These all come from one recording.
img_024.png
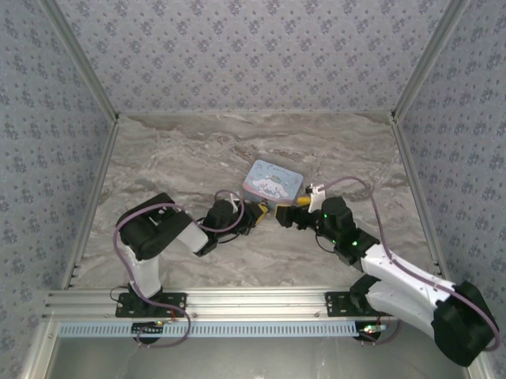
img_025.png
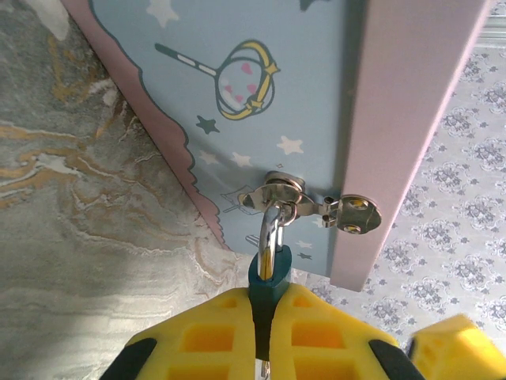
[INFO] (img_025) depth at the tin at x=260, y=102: 6.7 cm.
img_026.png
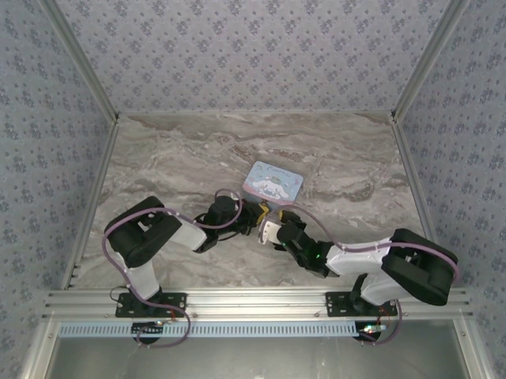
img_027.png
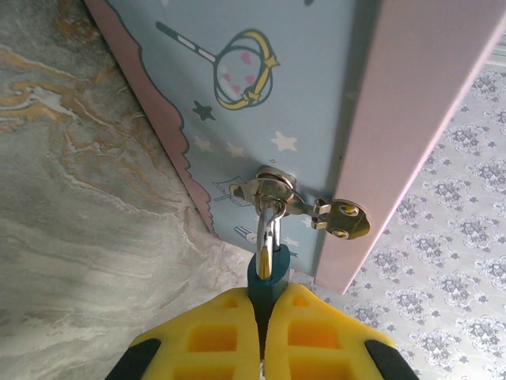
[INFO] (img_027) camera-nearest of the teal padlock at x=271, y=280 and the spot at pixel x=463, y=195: The teal padlock at x=271, y=280.
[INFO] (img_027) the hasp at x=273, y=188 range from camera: 8.7 cm.
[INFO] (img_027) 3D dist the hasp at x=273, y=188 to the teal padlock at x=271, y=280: 2.5 cm.
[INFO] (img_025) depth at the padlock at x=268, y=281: 8.1 cm.
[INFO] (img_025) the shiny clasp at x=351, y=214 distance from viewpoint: 9.0 cm.
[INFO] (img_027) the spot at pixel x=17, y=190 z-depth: 6.8 cm.
